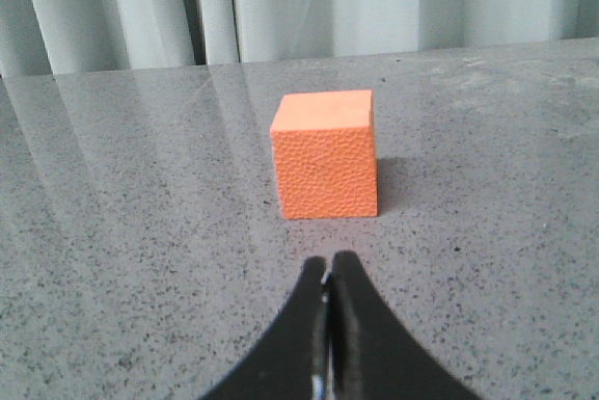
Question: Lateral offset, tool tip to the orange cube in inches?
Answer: 0.3 inches to the left

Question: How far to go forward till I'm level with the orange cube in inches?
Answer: 6.8 inches

